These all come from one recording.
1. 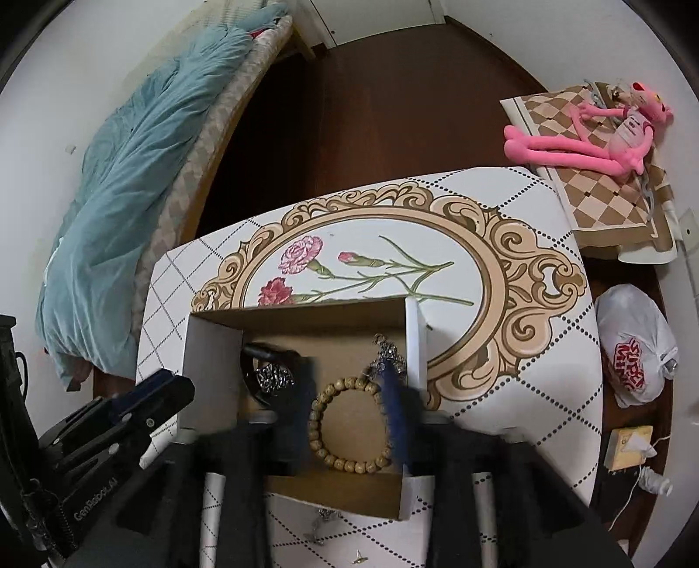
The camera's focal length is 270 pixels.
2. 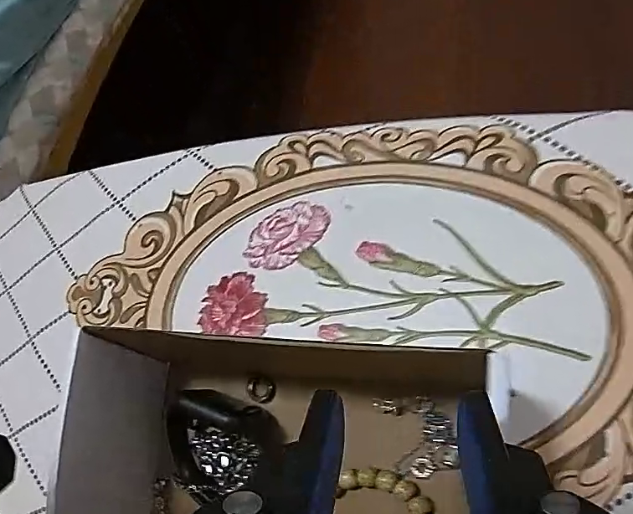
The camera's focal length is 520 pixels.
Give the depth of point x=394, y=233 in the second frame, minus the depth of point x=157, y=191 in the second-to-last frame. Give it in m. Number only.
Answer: -0.148
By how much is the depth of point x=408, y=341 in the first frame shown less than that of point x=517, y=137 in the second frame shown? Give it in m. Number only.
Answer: 0.122
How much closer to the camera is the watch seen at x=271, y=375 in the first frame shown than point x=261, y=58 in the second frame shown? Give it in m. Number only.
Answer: 0.800
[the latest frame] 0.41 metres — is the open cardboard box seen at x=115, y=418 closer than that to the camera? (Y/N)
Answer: Y
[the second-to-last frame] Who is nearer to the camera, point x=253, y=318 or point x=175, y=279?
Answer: point x=253, y=318
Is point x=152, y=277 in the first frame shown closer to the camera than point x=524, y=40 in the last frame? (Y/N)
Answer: Y
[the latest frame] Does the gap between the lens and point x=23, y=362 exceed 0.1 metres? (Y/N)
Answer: Y
